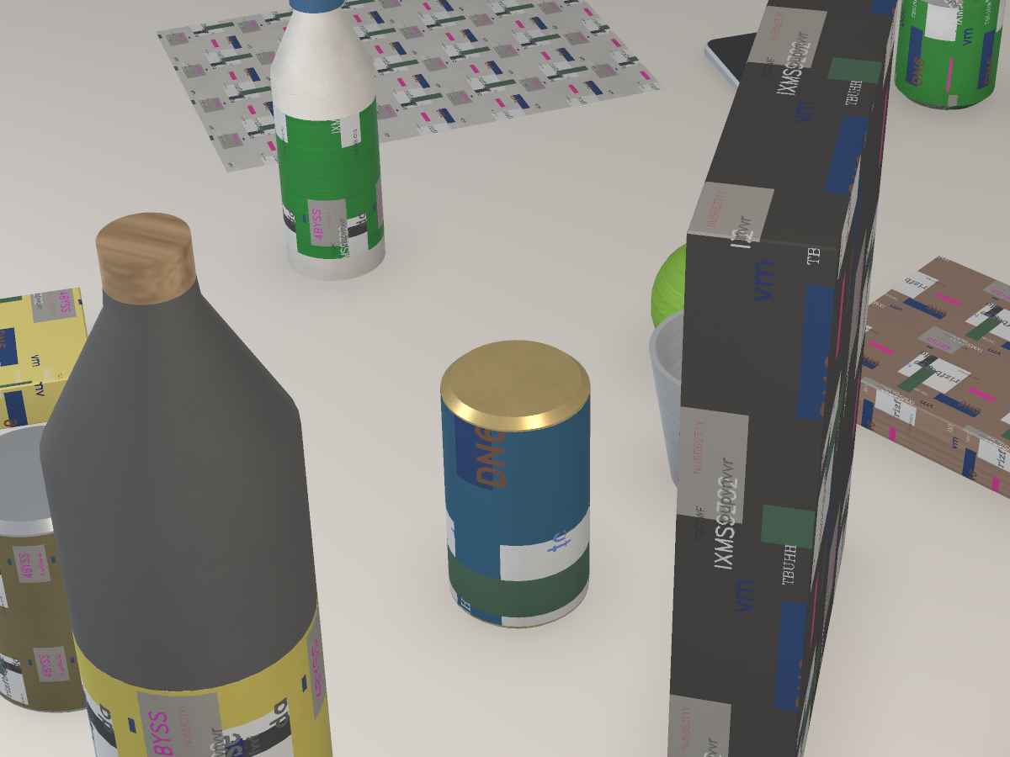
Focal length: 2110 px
Which one is less deep in the scene, the spot at <295, 171> or the can located at <517, 482>?
The can located at <517, 482>.
Taking 1000mm as the threshold, is the bottle located at <183, 521> beyond it from the camera?
Nope.
What is the direct line distance between the bottle located at <183, 521> and the can located at <517, 482>? Roughly is fine.
Approximately 261mm.
For the spot at <972, 480> and the spot at <526, 65>, whose distance to the camera is larger?
The spot at <526, 65>.
What's farther from the viewpoint: the spot at <382, 124> or the spot at <465, 490>?
The spot at <382, 124>.
What's the z-distance of the spot at <881, 299> from the camera? Roughly is fine.
Approximately 1138mm.
Depth estimate for the spot at <794, 601>, please. Roughly is fine.
Approximately 786mm.
How far off is the spot at <465, 490> from the spot at <794, 601>? Roughly is fine.
Approximately 196mm.
